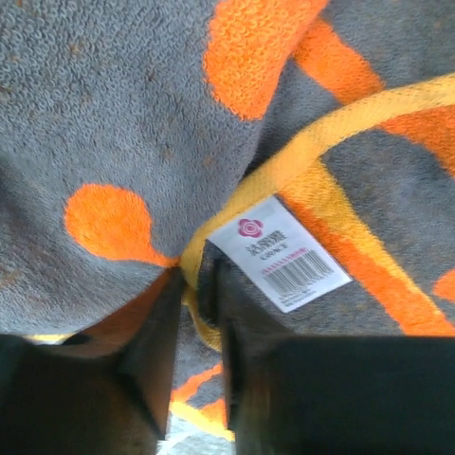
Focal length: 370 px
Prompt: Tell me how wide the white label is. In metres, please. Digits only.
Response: 0.028

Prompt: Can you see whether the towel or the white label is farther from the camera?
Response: white label

